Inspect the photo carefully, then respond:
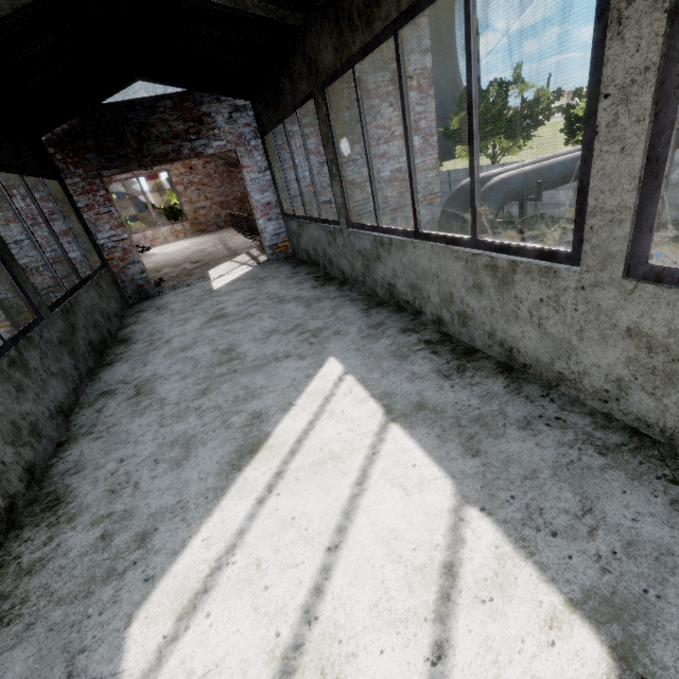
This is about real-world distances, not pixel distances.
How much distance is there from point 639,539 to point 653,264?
1155 mm

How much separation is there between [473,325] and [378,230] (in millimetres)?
1559

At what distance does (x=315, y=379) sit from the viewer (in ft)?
9.52

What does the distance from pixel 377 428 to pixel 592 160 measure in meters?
1.80

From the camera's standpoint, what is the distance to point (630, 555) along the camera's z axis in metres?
1.32

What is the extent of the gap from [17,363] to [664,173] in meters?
4.27

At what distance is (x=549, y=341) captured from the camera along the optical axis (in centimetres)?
212

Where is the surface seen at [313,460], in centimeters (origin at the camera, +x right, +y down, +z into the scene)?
(-16, 75, 209)

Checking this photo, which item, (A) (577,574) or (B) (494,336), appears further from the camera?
(B) (494,336)

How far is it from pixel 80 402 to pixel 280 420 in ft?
7.85

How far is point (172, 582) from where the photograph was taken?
1607 mm

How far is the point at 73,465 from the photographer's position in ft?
8.41

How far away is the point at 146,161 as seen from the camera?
6.02 m

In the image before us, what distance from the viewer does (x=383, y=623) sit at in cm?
130

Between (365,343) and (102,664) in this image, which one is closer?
(102,664)

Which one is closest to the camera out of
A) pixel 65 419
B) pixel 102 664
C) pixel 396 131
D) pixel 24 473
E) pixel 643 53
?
pixel 643 53

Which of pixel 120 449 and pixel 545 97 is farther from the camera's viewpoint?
pixel 545 97

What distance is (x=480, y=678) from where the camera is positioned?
1.11 meters

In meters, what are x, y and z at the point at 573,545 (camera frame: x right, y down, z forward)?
(0.96, 0.84, 1.39)

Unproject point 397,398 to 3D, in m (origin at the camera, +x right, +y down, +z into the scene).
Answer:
(0.42, 0.42, 2.45)

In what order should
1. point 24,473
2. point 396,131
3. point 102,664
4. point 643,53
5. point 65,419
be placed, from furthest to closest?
point 396,131, point 65,419, point 24,473, point 102,664, point 643,53

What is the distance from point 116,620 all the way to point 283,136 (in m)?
7.40

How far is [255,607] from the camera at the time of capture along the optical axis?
144 cm
